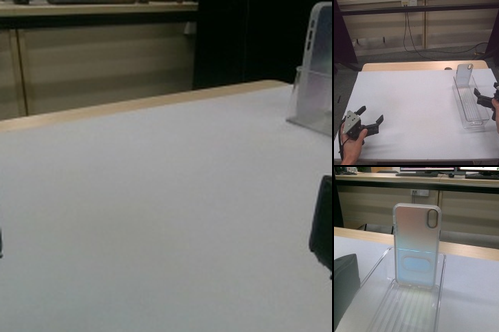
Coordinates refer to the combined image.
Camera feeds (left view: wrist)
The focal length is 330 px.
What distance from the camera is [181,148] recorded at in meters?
0.39

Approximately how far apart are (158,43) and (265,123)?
1.42 metres

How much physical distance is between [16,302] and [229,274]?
136mm

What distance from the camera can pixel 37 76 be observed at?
143.4cm

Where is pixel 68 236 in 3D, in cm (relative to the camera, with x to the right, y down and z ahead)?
(-7.3, 5.2, 24.2)

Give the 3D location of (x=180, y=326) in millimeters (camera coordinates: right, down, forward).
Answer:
(8, 90, 187)

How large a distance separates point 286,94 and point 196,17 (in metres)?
0.97

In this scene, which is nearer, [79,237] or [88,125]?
[79,237]

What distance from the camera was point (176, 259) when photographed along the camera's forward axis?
9.18 inches

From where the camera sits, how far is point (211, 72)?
4.913 ft

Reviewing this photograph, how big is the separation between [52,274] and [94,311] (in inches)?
1.58

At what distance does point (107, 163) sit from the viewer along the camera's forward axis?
34.2cm

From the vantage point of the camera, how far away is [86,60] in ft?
5.08

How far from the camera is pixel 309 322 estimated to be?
20.0 cm

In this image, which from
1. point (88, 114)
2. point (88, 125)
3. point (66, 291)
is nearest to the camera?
point (66, 291)

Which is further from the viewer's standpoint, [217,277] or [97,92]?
[97,92]

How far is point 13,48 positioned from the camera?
1317 mm

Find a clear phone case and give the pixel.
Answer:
(323,57)
